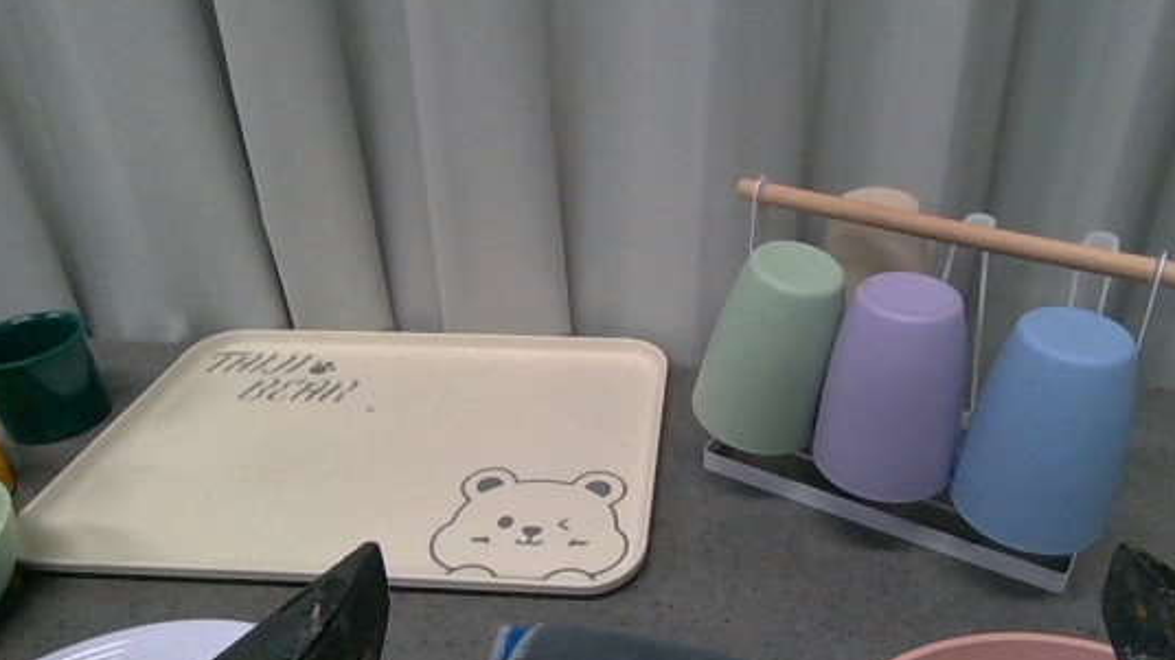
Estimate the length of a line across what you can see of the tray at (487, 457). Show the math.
Physical size ≈ 39.1 cm
Opposite edges: (89, 446), (654, 468)
Size in pixels = √((654 - 89)² + (468 - 446)²) = 565 px
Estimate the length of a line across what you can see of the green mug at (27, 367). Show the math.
Physical size ≈ 9.7 cm
Opposite edges: (12, 318), (51, 441)
Size in pixels = √((51 - 12)² + (441 - 318)²) = 129 px
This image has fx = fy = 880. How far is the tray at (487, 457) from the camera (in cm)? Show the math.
Depth = focal length · physical size / size in pixels = 880 · 39.1 / 565 = 60.9 cm
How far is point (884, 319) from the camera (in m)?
0.424
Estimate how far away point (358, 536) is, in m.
0.526
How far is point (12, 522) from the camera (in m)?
0.468
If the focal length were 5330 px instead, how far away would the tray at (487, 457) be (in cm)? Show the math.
Depth = focal length · physical size / size in pixels = 5330 · 39.1 / 565 = 368.9 cm
